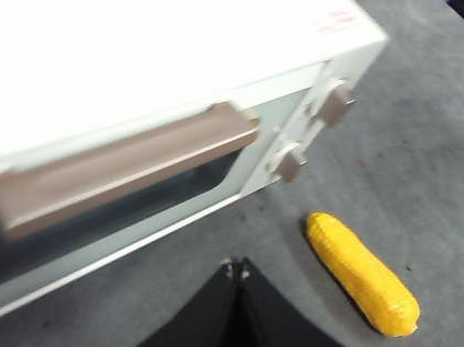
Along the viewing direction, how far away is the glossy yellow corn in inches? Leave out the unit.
17.1
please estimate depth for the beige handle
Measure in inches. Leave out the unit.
7.9
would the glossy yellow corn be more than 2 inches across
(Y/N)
N
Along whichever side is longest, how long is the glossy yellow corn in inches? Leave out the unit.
5.3
